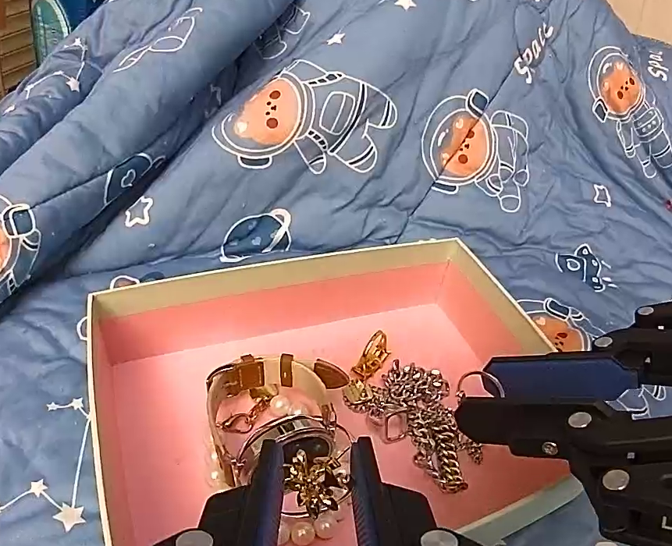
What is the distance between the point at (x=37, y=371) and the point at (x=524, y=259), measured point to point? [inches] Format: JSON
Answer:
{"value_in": 13.0}
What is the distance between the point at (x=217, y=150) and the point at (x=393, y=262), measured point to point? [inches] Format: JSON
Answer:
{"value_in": 5.1}
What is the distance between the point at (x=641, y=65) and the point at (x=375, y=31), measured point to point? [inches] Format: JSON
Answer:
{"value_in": 12.6}
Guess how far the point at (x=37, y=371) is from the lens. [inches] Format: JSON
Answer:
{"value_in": 8.0}
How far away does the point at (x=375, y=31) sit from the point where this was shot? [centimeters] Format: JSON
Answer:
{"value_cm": 29.1}
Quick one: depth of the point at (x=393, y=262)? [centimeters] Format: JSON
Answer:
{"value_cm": 25.9}
